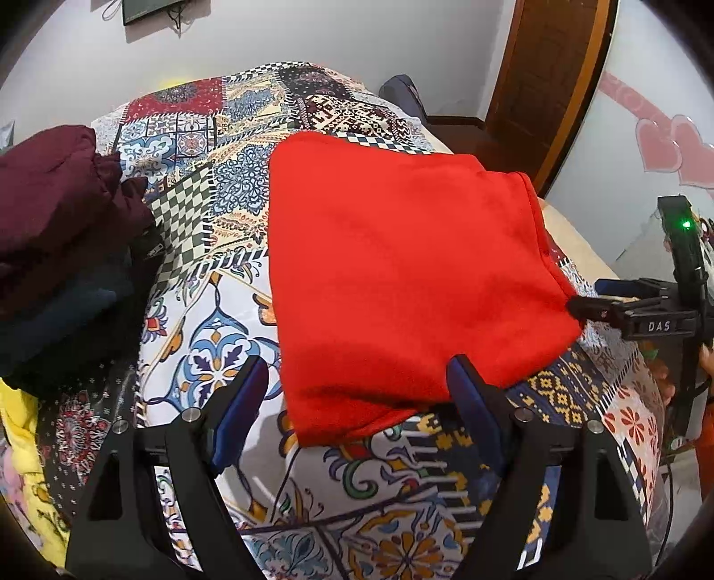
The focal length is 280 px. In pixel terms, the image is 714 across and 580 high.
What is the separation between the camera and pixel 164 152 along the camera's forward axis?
0.362 m

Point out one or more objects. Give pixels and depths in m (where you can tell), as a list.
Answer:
- patchwork bedspread [214, 312]: 0.184 m
- red garment [402, 276]

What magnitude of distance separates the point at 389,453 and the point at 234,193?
280mm

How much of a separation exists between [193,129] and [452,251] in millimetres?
539

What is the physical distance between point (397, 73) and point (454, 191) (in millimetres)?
1620

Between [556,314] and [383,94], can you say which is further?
[383,94]

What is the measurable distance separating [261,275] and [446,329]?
0.142m

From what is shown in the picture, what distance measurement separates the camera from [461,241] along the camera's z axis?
0.567 ft

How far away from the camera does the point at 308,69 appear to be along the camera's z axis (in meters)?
0.536

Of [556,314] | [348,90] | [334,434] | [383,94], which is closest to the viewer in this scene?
[334,434]

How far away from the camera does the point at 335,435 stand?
4.65 inches

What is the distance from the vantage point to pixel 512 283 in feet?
0.548

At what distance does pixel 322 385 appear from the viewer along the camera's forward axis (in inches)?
4.81

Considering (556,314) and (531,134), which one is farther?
(531,134)

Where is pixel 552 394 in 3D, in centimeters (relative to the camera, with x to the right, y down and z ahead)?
(13.1, 7.1, 14.0)

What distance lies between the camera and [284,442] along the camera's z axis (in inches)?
4.84

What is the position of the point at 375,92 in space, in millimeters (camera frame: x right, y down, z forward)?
(103, -1172, 1324)

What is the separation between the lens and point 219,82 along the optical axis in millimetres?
483
